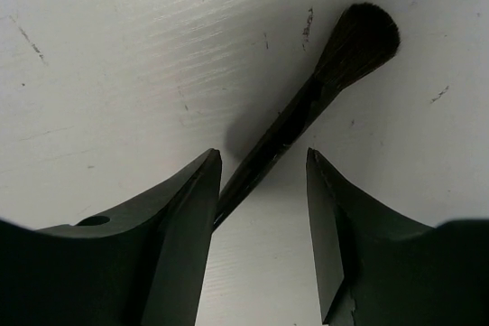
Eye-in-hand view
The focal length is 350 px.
- Is 10 cm more than the distance from the fingertips to the black fan brush?
= Yep.
